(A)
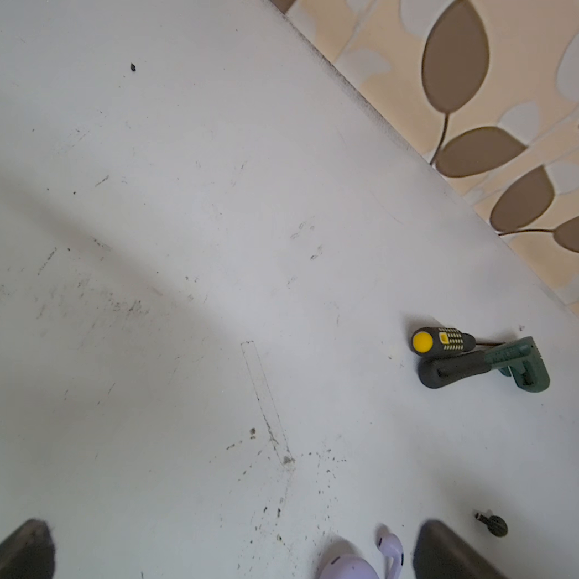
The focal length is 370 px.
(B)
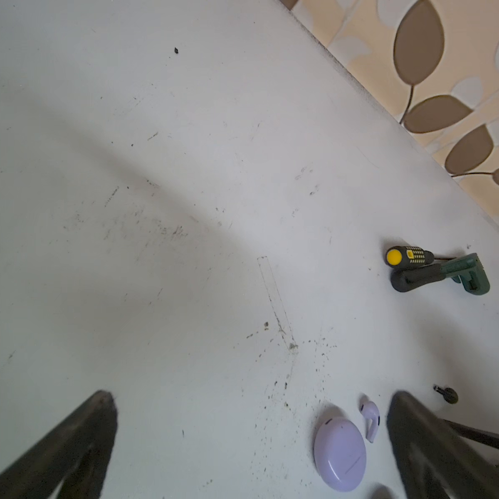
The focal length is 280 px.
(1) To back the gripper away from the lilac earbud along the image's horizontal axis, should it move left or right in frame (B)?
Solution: left
